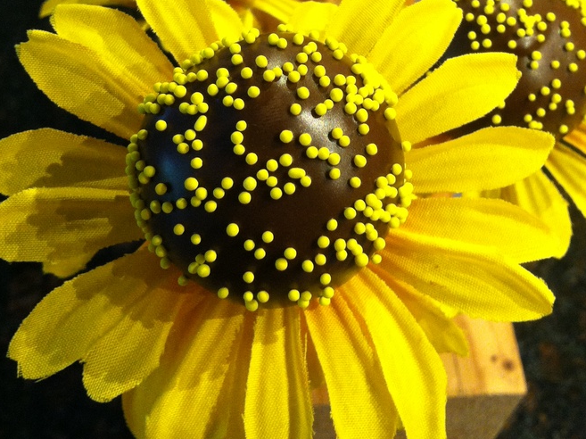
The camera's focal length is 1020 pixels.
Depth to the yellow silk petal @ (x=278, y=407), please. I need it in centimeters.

~15.2 cm.

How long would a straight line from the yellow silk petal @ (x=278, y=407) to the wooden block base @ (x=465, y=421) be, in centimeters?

~7.9 cm.

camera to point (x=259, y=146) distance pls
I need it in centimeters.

~15.0 cm.

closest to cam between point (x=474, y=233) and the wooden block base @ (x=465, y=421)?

Point (x=474, y=233).

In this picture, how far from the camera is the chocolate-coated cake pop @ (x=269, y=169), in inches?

~5.9 in.

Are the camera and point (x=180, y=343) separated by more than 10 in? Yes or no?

No.

